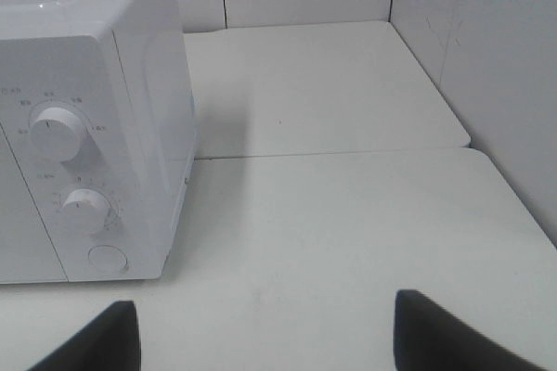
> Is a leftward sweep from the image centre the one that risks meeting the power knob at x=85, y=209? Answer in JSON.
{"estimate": "yes"}
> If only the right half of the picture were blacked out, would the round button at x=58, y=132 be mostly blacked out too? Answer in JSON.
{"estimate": "no"}
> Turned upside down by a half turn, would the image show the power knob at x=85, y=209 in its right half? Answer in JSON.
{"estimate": "yes"}
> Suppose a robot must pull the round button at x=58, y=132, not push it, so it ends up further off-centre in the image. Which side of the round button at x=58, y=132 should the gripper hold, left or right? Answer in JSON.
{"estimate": "left"}
